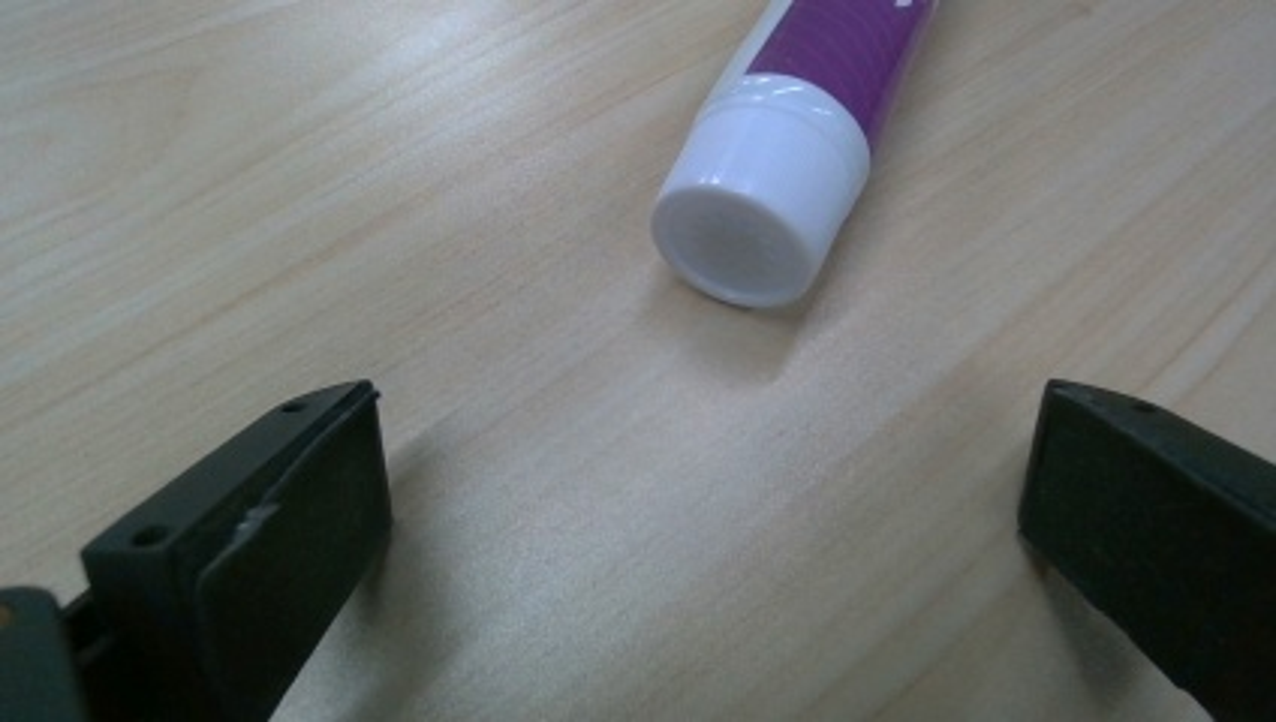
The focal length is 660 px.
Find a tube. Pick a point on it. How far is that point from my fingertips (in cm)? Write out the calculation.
Where the fingertips would meet: pixel (693, 404), depth ≈ 11.4 cm
Tube: pixel (768, 175), depth ≈ 9.4 cm
Ahead = object depth - fingertip depth = 9.4 - 11.4 = -2.0 cm
Right of the fingertips ≈ 0.9 cm
Down from the fingertips ≈ -3.4 cm
Distance = √(ahead² + right² + down²) = √((-2.0)² + 0.9² + (-3.4)²) = 4.0 cm
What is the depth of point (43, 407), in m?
0.110
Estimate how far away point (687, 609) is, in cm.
9.6
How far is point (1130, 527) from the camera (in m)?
0.070
